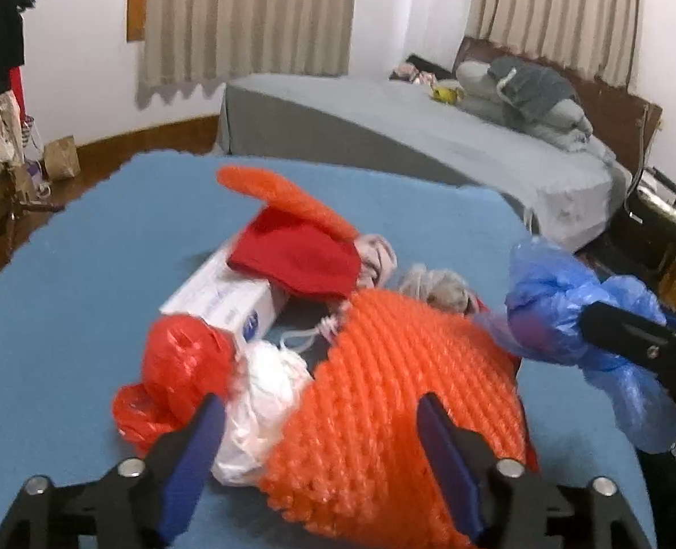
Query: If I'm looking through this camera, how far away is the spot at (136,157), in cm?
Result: 50.1 cm
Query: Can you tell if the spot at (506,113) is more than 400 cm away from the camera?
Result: no
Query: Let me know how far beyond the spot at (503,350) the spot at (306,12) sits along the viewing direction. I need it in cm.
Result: 191.2 cm
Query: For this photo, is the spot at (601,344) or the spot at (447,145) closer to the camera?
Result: the spot at (601,344)
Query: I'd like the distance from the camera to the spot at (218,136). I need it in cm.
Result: 193.1 cm
